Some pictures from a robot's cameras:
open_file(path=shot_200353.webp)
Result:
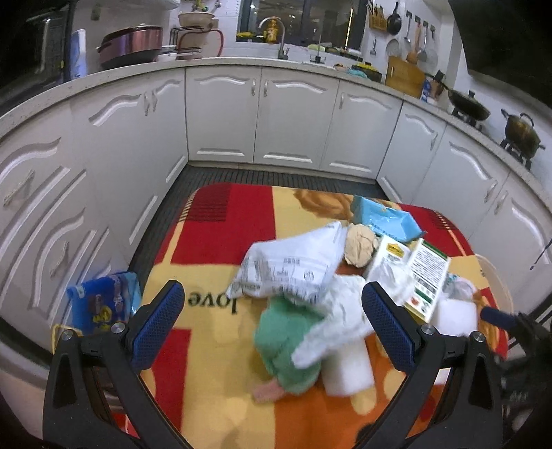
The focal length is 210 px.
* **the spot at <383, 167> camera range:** 1363 millimetres
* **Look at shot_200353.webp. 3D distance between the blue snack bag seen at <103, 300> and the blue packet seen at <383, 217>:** 718 millimetres
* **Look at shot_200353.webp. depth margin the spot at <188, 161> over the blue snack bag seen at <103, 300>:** 920 millimetres
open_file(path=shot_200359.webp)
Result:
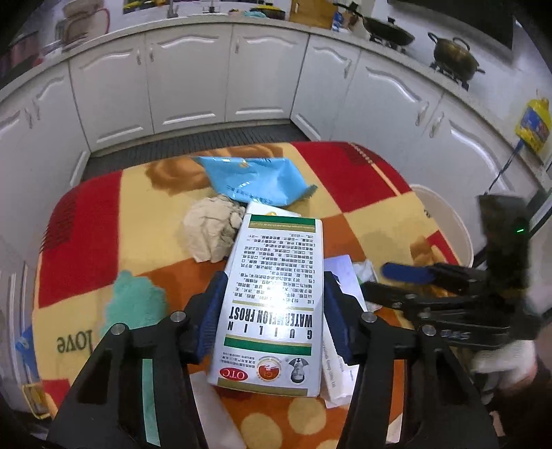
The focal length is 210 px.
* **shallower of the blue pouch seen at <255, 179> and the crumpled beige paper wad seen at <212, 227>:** the crumpled beige paper wad
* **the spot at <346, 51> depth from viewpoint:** 723 millimetres
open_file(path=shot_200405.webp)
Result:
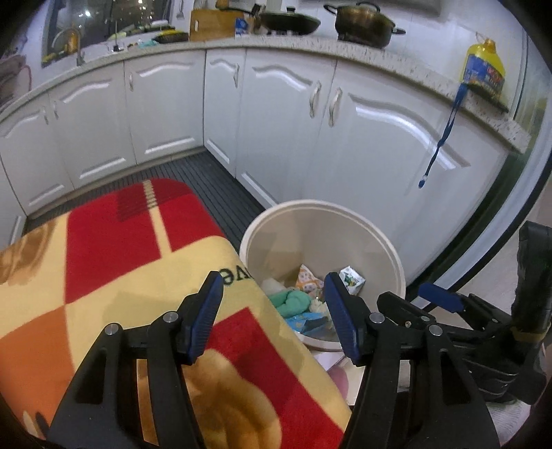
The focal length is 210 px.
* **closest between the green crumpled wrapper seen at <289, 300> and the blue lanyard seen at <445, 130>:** the blue lanyard
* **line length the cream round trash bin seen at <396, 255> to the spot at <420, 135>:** 252 millimetres
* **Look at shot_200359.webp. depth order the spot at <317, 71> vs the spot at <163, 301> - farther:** the spot at <317, 71>
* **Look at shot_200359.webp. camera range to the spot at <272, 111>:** 1285 millimetres
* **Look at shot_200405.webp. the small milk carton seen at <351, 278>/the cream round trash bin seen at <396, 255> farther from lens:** the small milk carton
